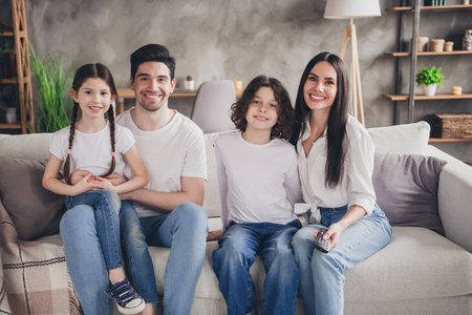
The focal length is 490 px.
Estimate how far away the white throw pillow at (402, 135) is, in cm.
235.2
